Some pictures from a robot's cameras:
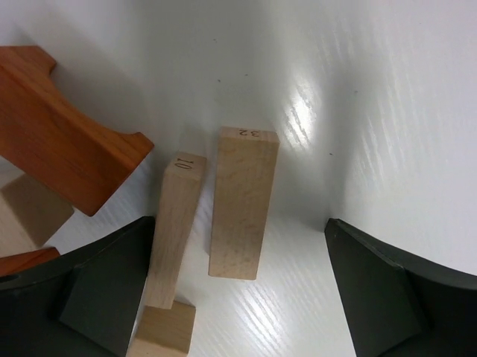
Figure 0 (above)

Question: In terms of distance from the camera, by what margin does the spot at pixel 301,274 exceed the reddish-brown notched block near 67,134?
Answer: ~2.6 inches

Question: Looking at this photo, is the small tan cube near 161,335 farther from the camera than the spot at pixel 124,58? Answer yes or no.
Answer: yes

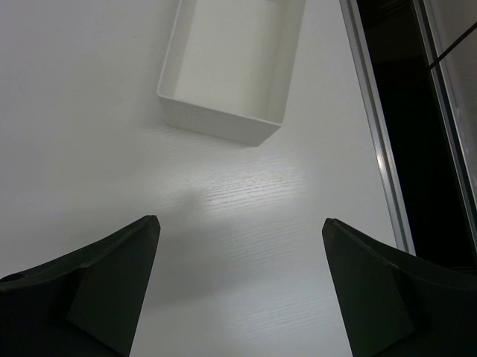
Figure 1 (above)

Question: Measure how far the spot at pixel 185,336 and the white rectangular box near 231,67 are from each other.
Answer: ~13.1 inches

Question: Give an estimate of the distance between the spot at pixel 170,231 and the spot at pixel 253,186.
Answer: ~4.5 inches

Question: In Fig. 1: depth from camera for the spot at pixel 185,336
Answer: ~13.4 inches

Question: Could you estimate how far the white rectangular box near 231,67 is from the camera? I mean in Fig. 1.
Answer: ~14.7 inches

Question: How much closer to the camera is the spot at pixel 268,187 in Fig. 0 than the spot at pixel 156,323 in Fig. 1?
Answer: 8.2 inches

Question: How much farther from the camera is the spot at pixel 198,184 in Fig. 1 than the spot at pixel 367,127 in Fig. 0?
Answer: 8.9 inches

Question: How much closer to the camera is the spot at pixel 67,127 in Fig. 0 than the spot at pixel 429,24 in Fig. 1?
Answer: 15.4 inches

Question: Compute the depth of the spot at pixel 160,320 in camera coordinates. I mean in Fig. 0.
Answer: ~6.3 inches

